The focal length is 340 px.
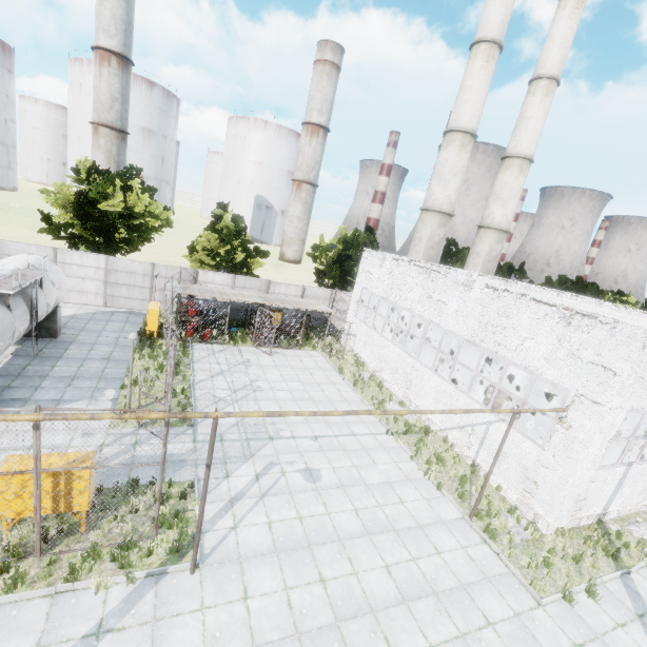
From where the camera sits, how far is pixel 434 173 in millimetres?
28551

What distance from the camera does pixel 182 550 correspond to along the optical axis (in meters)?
8.76

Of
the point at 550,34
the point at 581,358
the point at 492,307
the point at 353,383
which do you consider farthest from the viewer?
the point at 550,34

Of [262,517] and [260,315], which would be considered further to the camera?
[260,315]

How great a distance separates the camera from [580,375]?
11743 mm

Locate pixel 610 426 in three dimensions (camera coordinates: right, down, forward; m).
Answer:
(9.60, 3.44, 11.32)

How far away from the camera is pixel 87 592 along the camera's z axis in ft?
24.3

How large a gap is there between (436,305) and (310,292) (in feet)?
44.5

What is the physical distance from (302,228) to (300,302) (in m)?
51.2

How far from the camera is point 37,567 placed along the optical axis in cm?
765

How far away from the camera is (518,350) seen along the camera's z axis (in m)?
13.9

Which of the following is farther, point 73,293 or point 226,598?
point 73,293

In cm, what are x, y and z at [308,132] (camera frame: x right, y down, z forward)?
(-308, -3820, 6760)

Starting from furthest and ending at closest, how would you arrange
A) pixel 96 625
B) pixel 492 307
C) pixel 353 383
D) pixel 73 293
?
pixel 73 293
pixel 353 383
pixel 492 307
pixel 96 625

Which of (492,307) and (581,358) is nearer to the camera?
(581,358)

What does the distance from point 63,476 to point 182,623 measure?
4289 millimetres

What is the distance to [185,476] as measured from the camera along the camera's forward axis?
438 inches

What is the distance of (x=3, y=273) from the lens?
14143 mm

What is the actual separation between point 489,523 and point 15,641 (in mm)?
12797

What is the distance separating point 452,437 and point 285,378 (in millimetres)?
9427

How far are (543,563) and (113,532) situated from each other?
42.6 ft

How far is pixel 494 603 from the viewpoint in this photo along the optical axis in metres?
9.31

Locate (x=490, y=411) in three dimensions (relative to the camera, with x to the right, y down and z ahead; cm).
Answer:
(514, 271, 1040)
